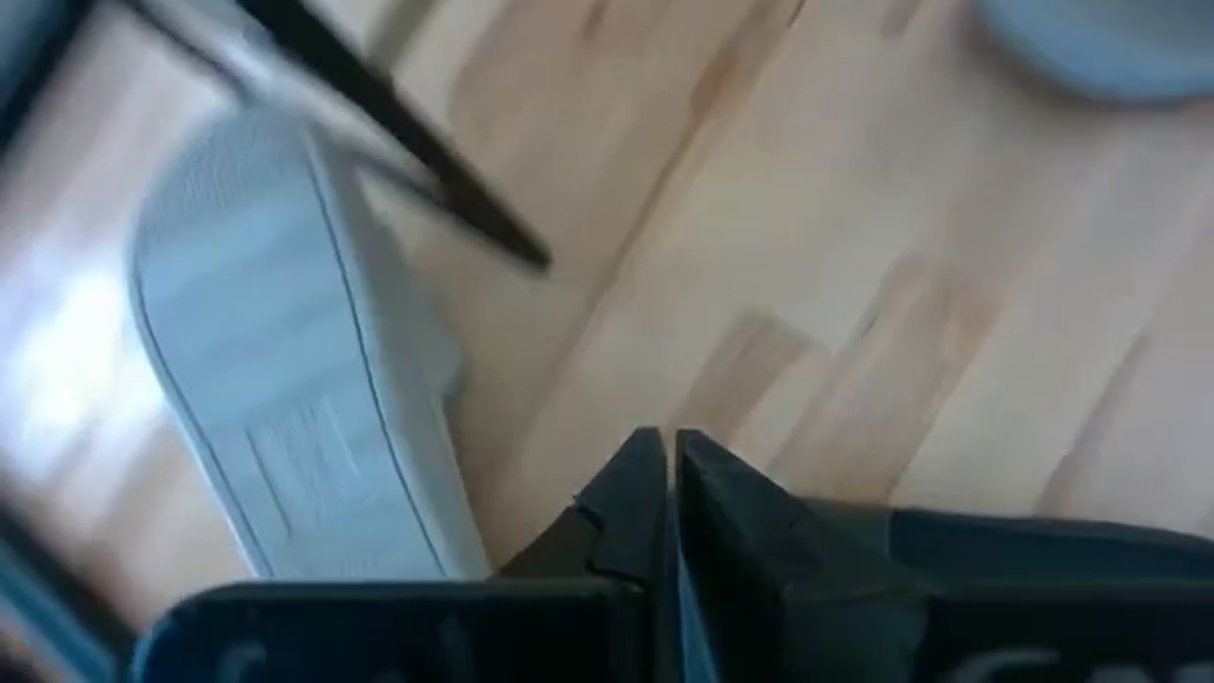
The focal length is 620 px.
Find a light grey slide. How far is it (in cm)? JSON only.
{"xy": [300, 344], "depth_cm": 22.1}
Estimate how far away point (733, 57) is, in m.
0.270
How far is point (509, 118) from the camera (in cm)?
28.9
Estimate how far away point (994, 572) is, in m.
0.203
